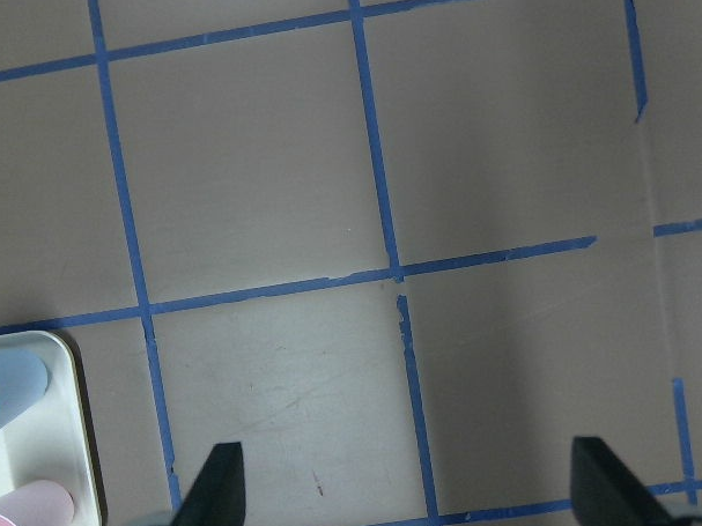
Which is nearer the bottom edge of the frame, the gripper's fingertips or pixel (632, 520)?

Pixel (632, 520) is closer to the bottom edge than the gripper's fingertips.

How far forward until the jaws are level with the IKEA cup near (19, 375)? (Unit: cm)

I'd say 29.4 centimeters.

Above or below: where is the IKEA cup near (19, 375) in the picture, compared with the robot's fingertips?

In the picture, the IKEA cup near (19, 375) is above the robot's fingertips.

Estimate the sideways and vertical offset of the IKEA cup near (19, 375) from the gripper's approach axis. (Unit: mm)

The gripper should go 313 millimeters left and 77 millimeters down.

